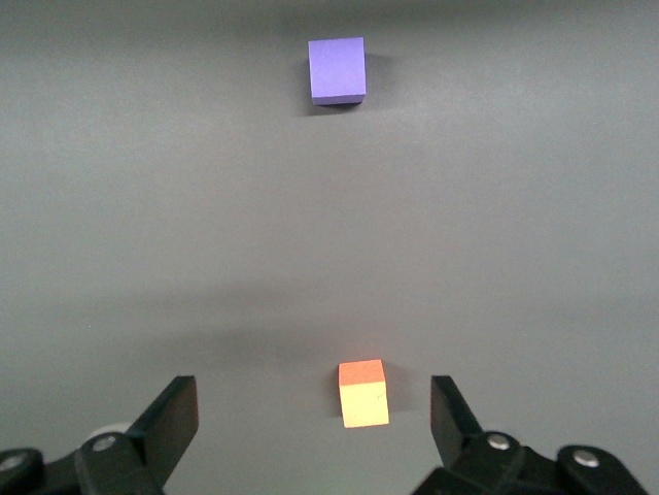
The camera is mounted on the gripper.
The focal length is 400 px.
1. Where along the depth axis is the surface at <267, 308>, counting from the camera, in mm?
About 551 millimeters
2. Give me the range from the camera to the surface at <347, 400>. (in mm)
About 521 millimeters
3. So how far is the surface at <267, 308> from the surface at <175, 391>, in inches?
About 16.6 inches
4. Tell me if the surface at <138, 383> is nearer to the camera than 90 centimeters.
Yes
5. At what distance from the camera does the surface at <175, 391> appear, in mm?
About 132 millimeters
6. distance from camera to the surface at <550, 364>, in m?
About 0.563 meters
